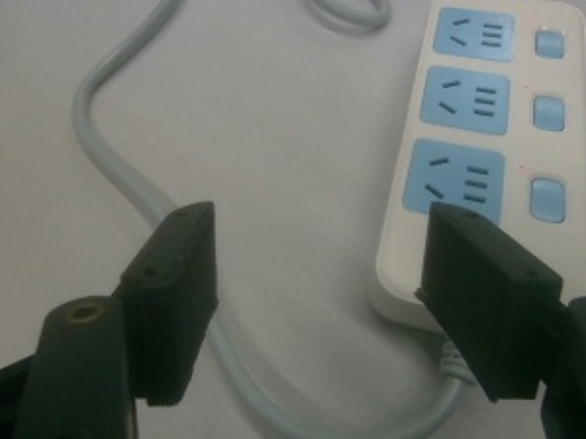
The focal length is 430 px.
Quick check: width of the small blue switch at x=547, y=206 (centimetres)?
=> That'd be about 1.2 centimetres.
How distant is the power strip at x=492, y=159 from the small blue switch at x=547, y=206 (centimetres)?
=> I get 2.5 centimetres.
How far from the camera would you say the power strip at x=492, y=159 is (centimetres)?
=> 16.2 centimetres or so.
